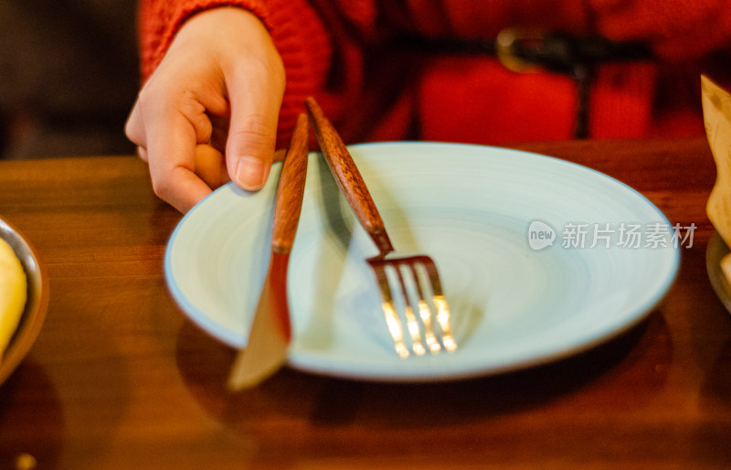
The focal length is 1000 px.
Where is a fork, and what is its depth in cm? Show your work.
Location: (400, 269)
Opposite edges: (309, 99), (437, 353)
Size in pixels = sqrt((437 - 309)^2 + (353 - 99)^2) = 284 px
True size ≈ 14.6 cm
Depth = focal length * true size / size in pixels = 1000 * 14.6 / 284 = 51.4 cm
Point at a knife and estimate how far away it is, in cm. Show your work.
Location: (275, 281)
Opposite edges: (253, 385), (305, 116)
Size in pixels = sqrt((305 - 253)^2 + (385 - 116)^2) = 274 px
True size ≈ 13.0 cm
Depth = focal length * true size / size in pixels = 1000 * 13.0 / 274 = 47.4 cm
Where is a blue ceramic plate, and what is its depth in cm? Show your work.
Location: (480, 241)
Opposite edges: (165, 267), (677, 252)
Size in pixels = sqrt((677 - 165)^2 + (267 - 252)^2) = 512 px
True size ≈ 27.8 cm
Depth = focal length * true size / size in pixels = 1000 * 27.8 / 512 = 54.3 cm
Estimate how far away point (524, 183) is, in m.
0.622
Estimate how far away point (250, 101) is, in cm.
67.2
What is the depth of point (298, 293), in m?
0.527
